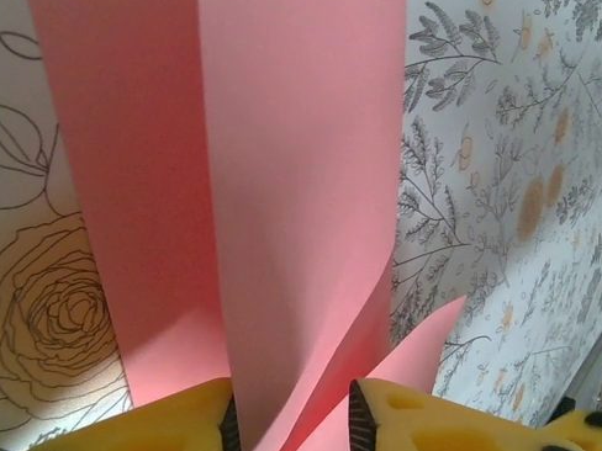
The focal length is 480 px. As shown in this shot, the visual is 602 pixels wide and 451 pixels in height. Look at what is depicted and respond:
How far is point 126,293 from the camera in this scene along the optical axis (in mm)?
97

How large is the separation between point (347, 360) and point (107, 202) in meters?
0.10

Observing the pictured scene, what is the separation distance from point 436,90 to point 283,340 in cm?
10.4

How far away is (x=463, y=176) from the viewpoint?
0.670 feet

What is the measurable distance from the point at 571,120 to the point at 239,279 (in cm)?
27.5

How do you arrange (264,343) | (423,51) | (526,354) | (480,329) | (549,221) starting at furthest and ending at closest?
(526,354), (549,221), (480,329), (423,51), (264,343)

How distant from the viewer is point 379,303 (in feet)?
0.56

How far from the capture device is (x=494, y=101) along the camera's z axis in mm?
210

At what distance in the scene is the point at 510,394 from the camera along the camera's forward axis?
13.40 inches

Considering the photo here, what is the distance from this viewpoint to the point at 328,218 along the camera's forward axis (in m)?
0.14

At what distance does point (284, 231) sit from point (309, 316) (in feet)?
0.09

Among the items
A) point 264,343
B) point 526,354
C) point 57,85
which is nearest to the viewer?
point 57,85

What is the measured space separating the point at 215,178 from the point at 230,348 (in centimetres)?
4.3

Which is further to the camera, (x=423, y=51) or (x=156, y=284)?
(x=423, y=51)

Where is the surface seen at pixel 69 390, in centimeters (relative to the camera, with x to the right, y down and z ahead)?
(-4.6, 3.3, 9.3)

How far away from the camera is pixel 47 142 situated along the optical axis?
8.0 cm

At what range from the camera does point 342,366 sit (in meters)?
0.15

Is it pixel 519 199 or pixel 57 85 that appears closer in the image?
pixel 57 85

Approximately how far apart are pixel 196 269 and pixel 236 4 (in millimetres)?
58

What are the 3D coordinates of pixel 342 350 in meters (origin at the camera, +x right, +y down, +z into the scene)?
(0.013, 0.040, 0.155)

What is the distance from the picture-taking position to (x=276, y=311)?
0.13 m

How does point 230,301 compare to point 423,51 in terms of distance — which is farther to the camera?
point 423,51

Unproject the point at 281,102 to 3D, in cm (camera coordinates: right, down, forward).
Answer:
(-0.5, -2.9, 11.5)
